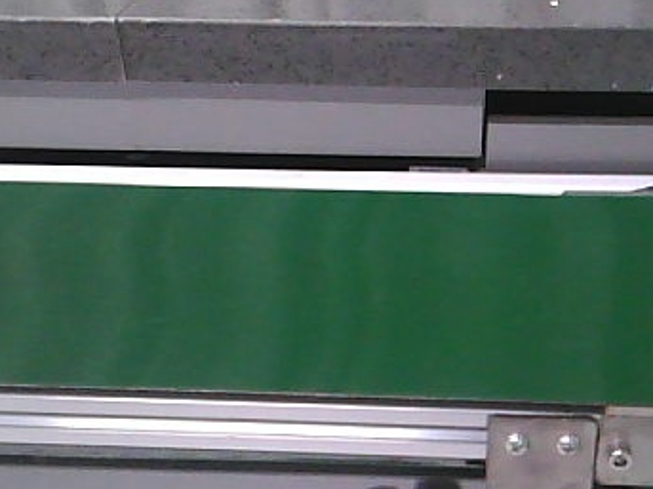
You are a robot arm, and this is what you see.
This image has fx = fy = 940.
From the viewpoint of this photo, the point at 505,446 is 28.4cm away.
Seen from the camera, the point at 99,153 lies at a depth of 63.6cm.
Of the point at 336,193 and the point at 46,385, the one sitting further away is the point at 336,193.
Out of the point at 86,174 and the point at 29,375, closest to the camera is the point at 29,375.
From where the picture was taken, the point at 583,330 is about 31.5cm away.
